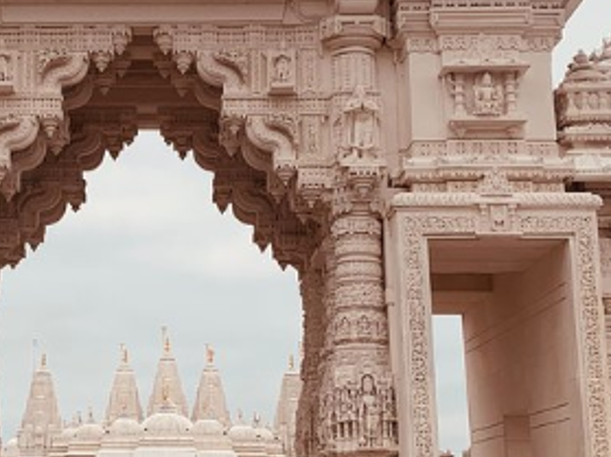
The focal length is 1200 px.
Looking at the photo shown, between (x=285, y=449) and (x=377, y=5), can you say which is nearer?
(x=377, y=5)

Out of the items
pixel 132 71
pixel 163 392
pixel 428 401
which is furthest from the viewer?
pixel 163 392

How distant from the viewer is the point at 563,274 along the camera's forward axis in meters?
13.2

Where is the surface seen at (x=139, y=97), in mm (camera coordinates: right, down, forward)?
(-2204, -1746, 15715)

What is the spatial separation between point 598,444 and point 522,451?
298 centimetres

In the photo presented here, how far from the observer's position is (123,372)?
167 ft

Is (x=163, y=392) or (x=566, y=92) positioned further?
(x=163, y=392)

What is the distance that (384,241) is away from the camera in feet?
43.5

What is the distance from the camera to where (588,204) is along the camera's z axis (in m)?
13.0

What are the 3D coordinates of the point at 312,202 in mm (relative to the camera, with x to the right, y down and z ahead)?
(62, -296, 13380)

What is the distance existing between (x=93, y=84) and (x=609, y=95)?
19.3 ft

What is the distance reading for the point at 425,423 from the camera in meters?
12.5

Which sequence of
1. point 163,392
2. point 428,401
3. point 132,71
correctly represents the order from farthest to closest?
point 163,392, point 132,71, point 428,401

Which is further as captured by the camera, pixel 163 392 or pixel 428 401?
pixel 163 392

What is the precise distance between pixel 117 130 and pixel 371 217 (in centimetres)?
451

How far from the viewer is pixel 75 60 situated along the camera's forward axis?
13377mm

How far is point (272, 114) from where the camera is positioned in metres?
13.5

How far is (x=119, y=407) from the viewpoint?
4993 centimetres

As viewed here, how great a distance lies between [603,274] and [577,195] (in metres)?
0.92

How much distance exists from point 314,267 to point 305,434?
2.16 meters

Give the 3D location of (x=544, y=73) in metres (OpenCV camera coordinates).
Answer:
(2.62, -1.73, 13.63)

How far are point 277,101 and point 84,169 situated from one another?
13.2 feet

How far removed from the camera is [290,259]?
53.8 ft
